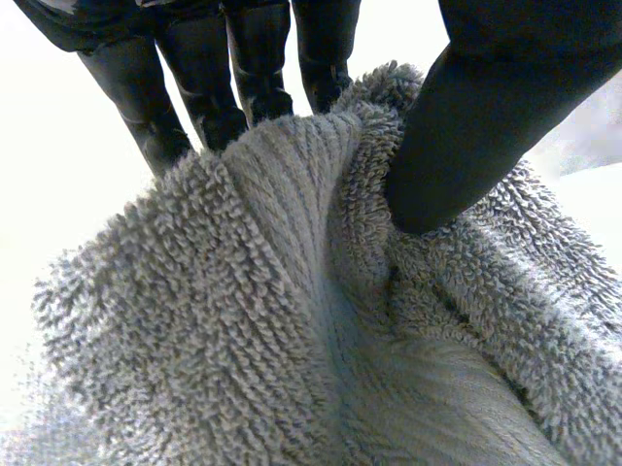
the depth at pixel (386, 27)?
Roughly 848 mm

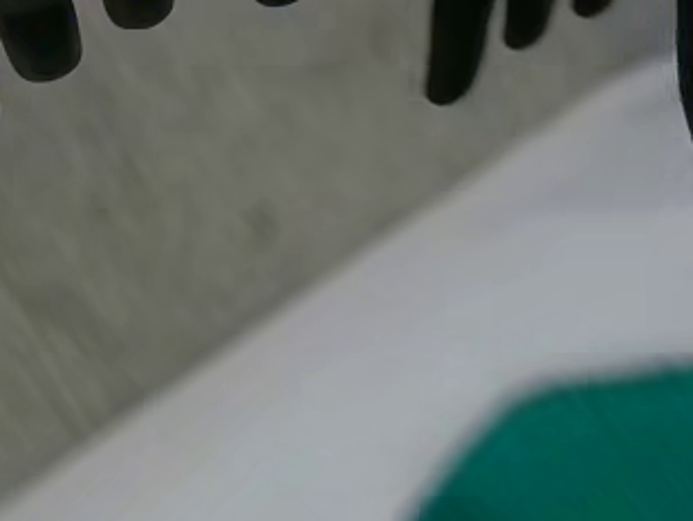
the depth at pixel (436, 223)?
Roughly 746 mm

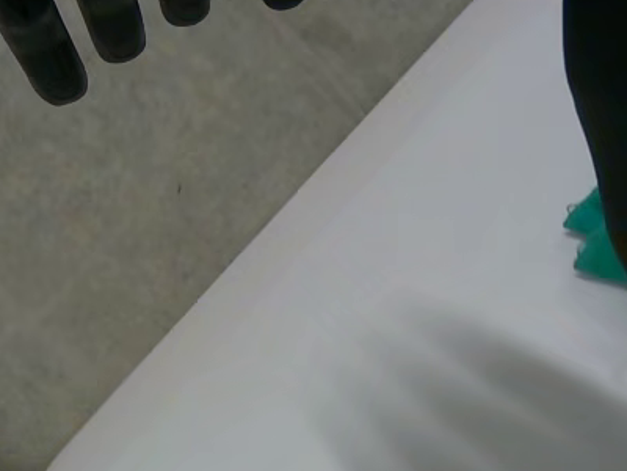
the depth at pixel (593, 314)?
Roughly 253 mm

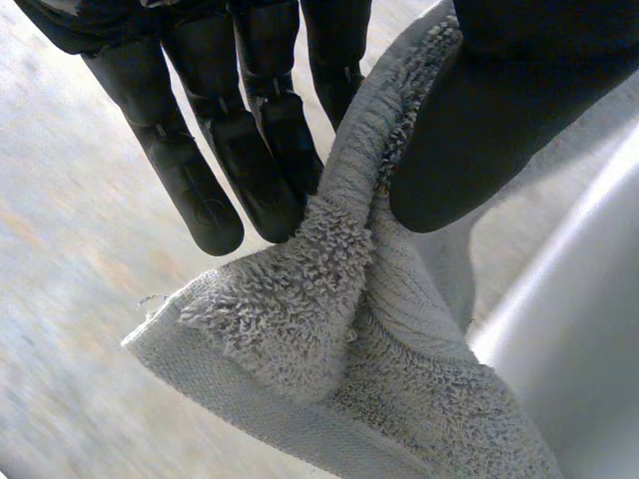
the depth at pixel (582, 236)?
Roughly 529 mm

